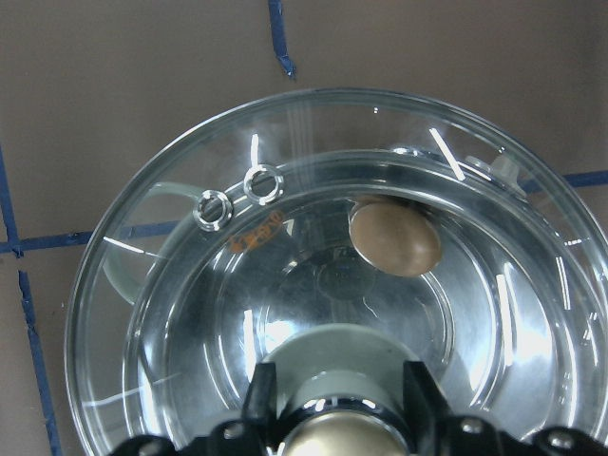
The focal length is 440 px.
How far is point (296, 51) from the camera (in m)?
0.33
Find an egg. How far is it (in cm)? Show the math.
Location: (393, 236)
Opposite edges: (349, 217), (440, 258)
Apparent size = sqrt((440 - 349)^2 + (258 - 217)^2) = 100 px
True size: about 5.9 cm
Depth = focal length * true size / apparent size = 440 * 5.9 / 100 = 26.0 cm
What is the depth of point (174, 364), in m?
0.23
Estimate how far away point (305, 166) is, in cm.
20.2
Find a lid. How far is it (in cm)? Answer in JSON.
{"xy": [171, 313], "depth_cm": 22.6}
